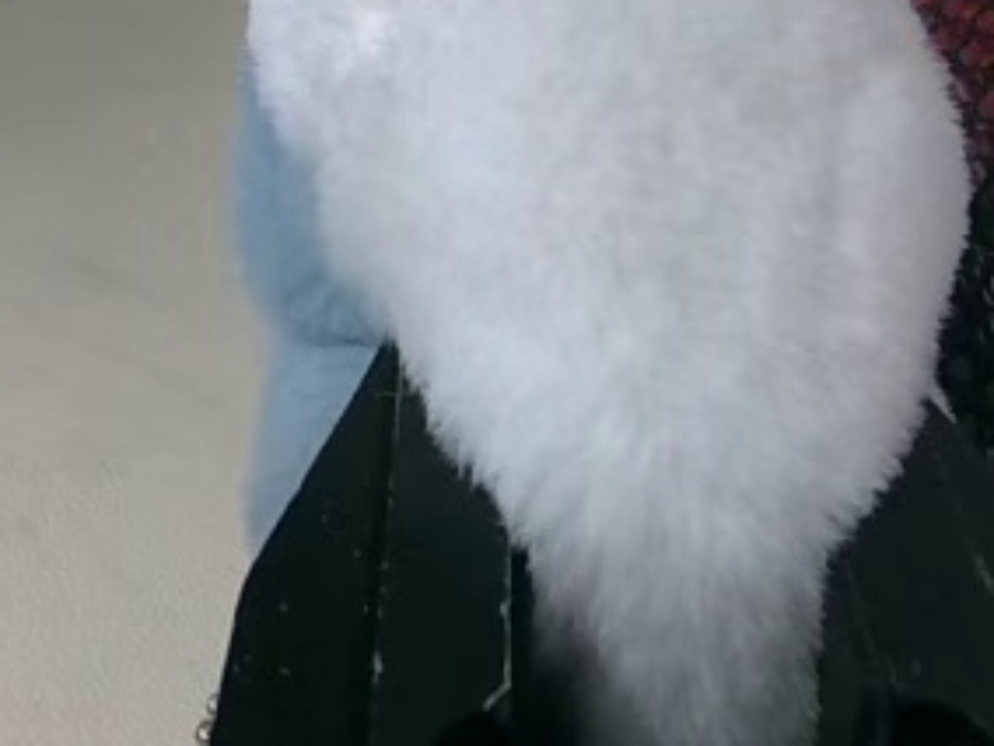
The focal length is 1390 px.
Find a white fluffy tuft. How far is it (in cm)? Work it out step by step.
Position in the image: (617, 124)
Opposite edges: (434, 417), (959, 159)
Apparent size = sqrt((959 - 434)^2 + (417 - 159)^2) = 585 px
Actual size ≈ 2.8 cm
Depth = focal length * actual size / apparent size = 1390 * 2.8 / 585 = 6.7 cm
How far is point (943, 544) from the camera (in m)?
0.065
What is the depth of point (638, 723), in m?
0.063
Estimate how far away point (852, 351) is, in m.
0.063
